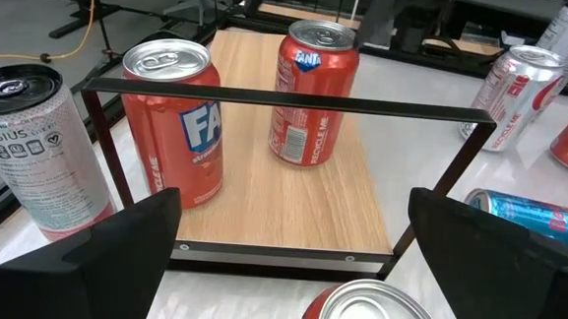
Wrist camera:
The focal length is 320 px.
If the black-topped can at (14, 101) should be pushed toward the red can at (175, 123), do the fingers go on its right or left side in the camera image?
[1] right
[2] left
2

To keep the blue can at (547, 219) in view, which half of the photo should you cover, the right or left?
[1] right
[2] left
2

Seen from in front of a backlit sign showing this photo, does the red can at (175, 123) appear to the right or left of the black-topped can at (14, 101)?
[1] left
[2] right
2

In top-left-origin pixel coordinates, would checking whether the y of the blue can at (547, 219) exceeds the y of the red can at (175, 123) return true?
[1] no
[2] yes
2

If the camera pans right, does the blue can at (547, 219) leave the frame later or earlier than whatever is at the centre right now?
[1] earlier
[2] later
2

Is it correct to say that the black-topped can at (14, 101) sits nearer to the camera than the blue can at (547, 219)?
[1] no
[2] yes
2

